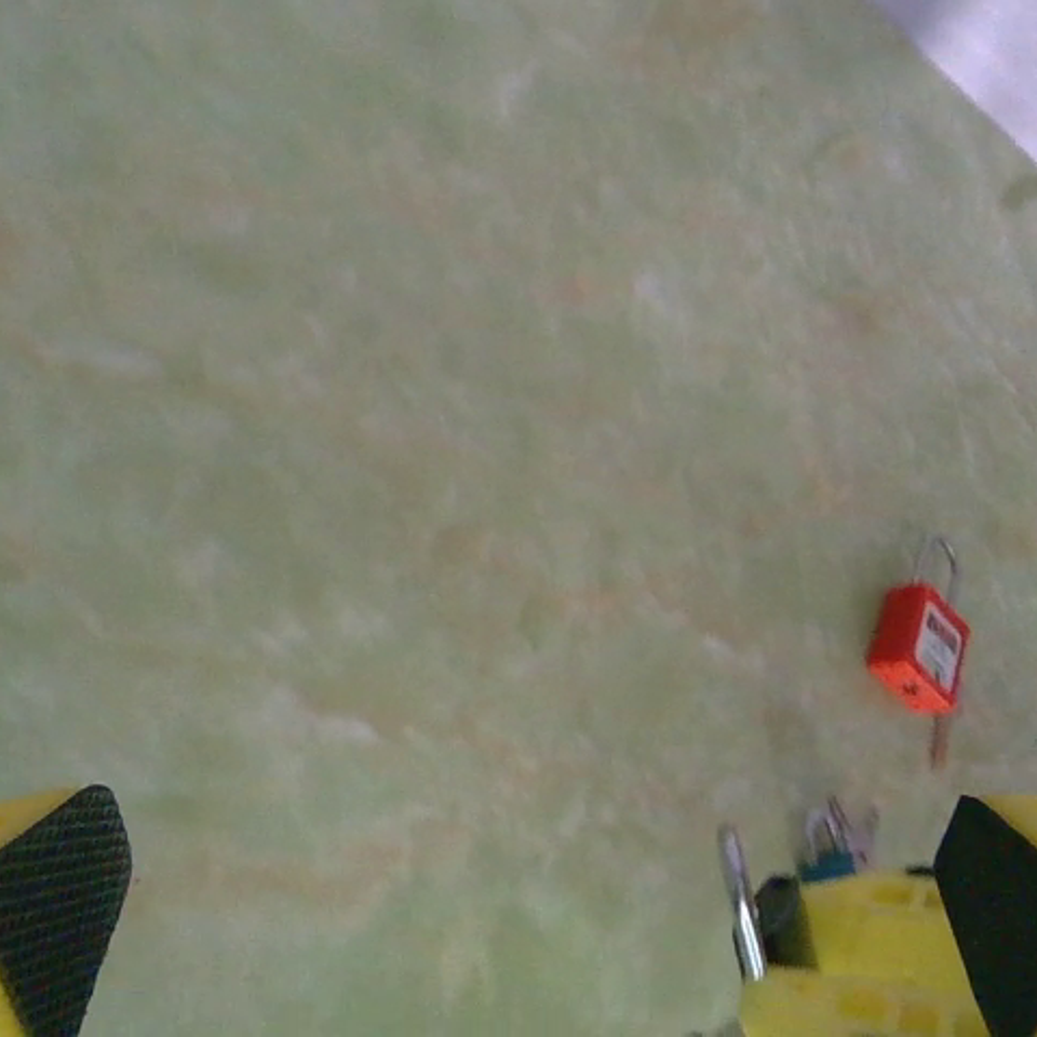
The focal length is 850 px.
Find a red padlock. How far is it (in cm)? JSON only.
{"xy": [917, 653], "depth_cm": 36.8}
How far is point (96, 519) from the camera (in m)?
0.222
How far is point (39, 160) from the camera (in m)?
0.236
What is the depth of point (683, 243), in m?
0.379
